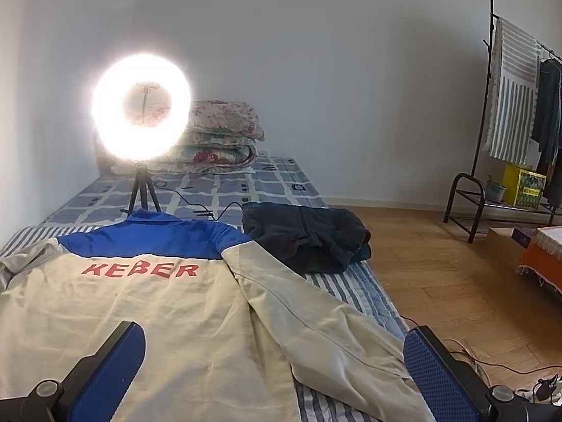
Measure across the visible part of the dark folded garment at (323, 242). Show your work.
Real span ≈ 29.2 cm
Opposite edges: (248, 236), (369, 246)
Span in the image = √((369 − 248)² + (246 − 236)²) = 121 px
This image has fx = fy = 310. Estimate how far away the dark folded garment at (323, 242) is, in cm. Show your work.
Distance from the camera = focal length × real span ÷ span in the image = 310 × 29.2 ÷ 121 = 74.8 cm
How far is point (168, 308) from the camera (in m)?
0.518
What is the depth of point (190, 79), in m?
1.639
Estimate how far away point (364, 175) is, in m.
1.995
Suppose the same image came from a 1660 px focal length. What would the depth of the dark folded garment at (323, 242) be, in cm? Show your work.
Distance from the camera = focal length × real span ÷ span in the image = 1660 × 29.2 ÷ 121 = 400.6 cm
